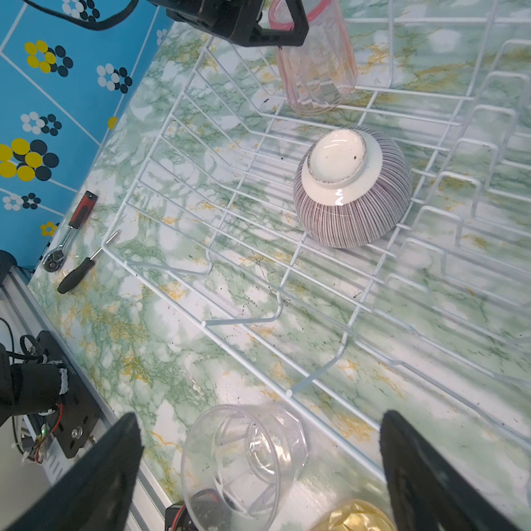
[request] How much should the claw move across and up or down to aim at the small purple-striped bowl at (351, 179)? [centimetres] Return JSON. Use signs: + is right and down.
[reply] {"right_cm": 7.6, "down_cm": -3.3}
